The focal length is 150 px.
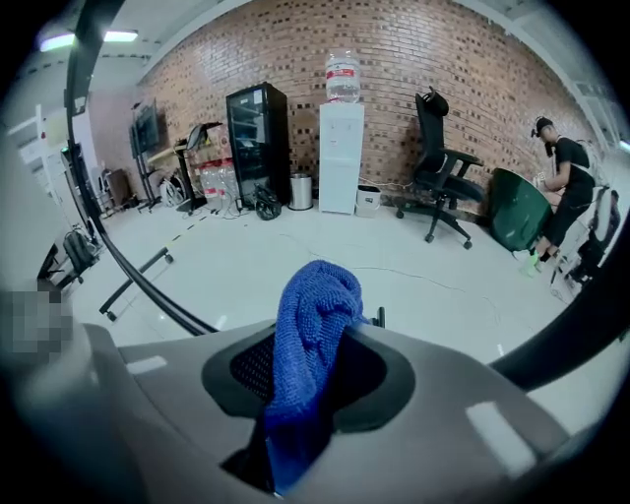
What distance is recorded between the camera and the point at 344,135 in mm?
781

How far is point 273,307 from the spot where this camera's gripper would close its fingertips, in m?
0.462

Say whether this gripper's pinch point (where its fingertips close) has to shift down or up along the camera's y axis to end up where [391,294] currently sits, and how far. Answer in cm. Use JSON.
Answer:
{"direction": "down", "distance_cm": 12.5}

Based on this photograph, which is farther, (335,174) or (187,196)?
(187,196)

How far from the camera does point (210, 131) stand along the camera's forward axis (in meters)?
0.870

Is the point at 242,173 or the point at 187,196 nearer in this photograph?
the point at 242,173

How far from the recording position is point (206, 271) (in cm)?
66.2

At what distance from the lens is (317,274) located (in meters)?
0.099

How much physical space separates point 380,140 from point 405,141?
0.674 ft

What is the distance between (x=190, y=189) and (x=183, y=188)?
0.525 m

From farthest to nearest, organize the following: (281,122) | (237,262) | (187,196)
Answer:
(187,196) → (281,122) → (237,262)

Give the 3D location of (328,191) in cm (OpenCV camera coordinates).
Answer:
(11.7, -43.0, 103.3)

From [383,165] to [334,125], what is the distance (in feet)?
1.927

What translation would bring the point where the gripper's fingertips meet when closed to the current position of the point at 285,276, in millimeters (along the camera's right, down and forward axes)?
(-107, 56, 539)

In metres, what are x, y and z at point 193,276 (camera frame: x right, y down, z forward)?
(-0.592, 0.125, 0.632)

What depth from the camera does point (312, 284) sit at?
0.092 metres

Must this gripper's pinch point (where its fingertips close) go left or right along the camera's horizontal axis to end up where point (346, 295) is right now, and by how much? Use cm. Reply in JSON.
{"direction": "right", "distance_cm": 2.7}

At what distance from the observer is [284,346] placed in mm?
73

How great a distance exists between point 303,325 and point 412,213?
1461 mm

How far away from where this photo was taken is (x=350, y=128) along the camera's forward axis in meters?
0.745

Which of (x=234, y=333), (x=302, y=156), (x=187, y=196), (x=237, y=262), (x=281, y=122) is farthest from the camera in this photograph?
(x=187, y=196)

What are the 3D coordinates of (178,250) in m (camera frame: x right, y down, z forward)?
(-0.877, -0.005, 0.797)

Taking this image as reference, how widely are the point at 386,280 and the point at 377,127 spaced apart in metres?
1.174

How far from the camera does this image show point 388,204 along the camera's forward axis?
4.218ft

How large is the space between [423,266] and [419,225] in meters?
0.493

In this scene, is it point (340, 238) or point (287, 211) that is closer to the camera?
point (340, 238)

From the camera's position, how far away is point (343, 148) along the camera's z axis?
2.726ft
